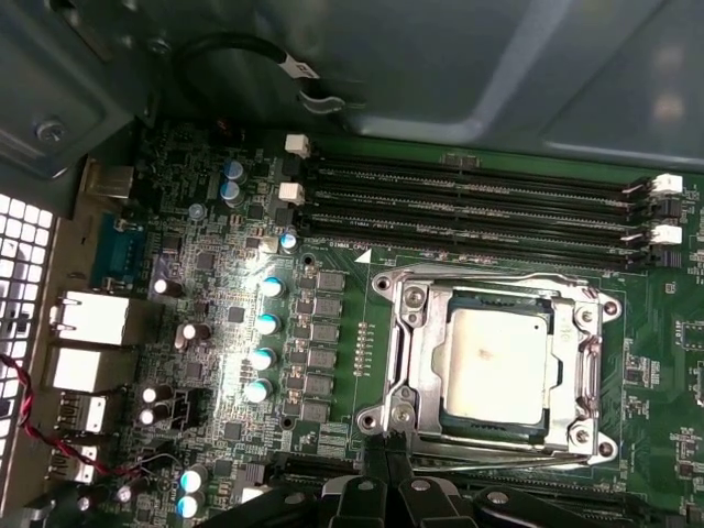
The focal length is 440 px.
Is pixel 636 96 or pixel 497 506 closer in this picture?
pixel 497 506

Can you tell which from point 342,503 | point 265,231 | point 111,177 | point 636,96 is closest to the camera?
point 342,503

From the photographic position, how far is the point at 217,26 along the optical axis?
0.434ft

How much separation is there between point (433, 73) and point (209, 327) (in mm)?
129

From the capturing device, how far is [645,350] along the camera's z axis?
176 millimetres

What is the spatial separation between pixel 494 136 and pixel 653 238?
2.88 inches

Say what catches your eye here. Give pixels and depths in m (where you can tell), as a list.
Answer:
- cpu cover [420, 331]: 0.172 m
- thin wire locking lever [495, 278]

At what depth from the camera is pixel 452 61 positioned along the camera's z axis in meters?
0.14

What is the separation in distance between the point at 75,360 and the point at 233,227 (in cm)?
7.6

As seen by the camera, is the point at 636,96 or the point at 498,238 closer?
the point at 636,96

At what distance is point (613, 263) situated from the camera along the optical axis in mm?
179

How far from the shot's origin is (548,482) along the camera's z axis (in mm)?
169

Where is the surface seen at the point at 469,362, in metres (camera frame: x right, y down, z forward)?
(0.046, 0.036, 0.169)

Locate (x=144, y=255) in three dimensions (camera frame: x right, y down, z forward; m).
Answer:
(-0.087, -0.006, 0.183)

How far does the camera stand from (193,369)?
0.18m

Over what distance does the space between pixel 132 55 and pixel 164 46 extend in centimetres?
1.1

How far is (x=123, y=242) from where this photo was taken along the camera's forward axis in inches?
7.03

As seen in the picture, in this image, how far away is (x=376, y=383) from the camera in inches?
6.92
